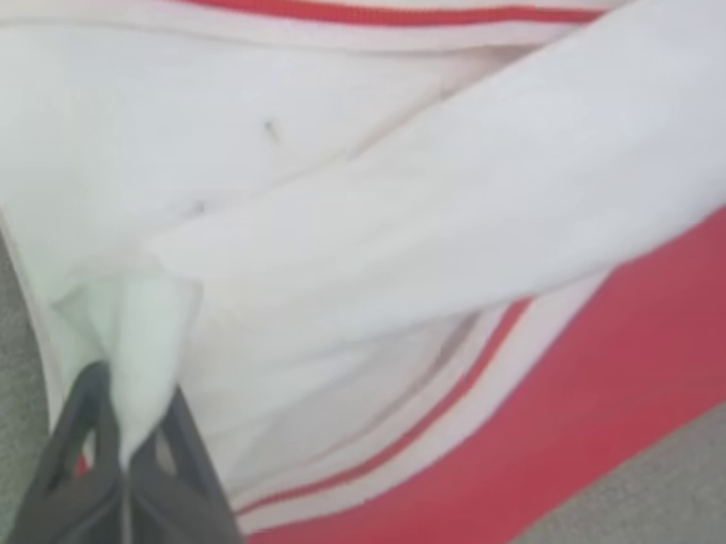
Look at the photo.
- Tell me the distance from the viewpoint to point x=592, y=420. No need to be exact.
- 163 mm
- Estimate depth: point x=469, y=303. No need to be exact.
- 140 mm
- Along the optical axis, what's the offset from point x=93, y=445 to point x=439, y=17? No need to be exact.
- 69 mm
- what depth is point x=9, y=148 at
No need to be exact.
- 117 mm
